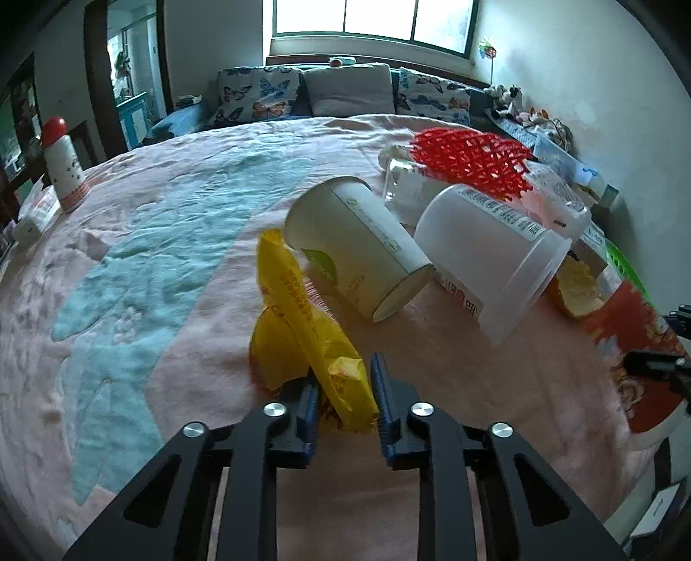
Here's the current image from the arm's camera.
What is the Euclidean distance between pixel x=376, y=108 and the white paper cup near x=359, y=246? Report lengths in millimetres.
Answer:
about 1833 millimeters
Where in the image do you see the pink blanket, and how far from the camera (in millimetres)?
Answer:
x=151, y=259, 209 millimeters
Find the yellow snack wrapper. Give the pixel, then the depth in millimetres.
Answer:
x=302, y=319, 99 millimeters
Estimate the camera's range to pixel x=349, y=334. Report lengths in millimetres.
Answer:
about 169 millimeters
